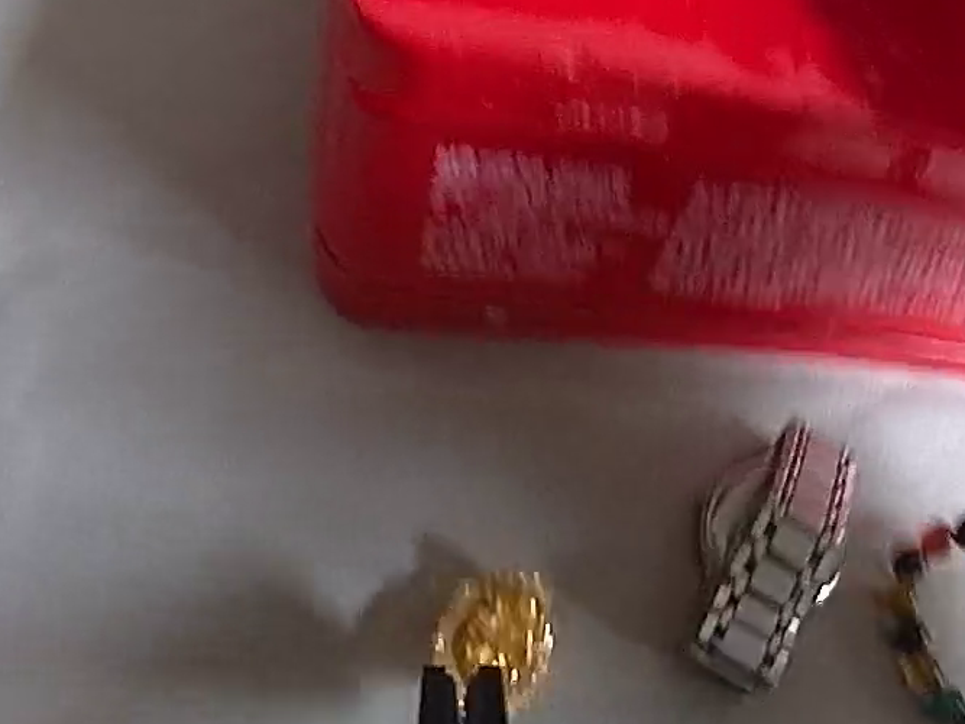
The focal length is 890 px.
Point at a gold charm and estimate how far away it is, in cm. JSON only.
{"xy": [496, 617], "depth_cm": 14.1}
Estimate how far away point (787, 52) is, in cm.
25.1
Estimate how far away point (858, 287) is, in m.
0.17
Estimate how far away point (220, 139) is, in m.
0.19
